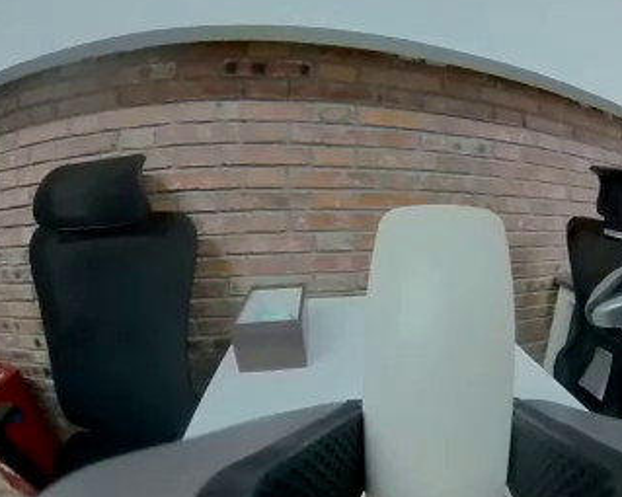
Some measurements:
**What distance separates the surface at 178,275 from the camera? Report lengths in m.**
roughly 0.770 m

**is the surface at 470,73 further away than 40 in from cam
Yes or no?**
no

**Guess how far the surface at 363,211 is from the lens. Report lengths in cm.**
roughly 84.3 cm

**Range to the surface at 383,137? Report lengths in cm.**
roughly 79.5 cm

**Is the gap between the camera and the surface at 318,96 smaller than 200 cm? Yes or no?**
yes

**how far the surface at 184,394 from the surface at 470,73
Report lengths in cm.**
roughly 121.4 cm

